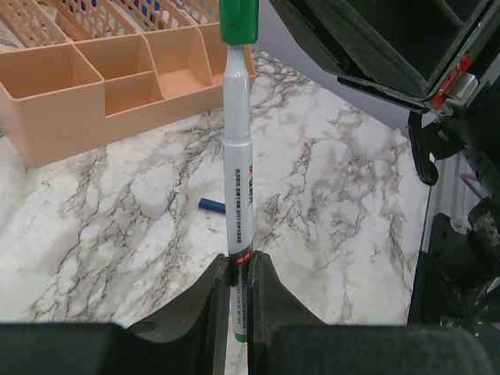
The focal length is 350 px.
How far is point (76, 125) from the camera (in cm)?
35.2
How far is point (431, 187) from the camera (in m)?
0.575
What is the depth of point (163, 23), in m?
0.489
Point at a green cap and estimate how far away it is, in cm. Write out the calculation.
Position in the image: (237, 13)
Edges: (220, 22), (257, 22)
Span in the image = 257 − 220 = 37 px
True span ≈ 1.0 cm
Distance = focal length × true span ÷ span in the image = 350 × 1.0 ÷ 37 = 9.5 cm
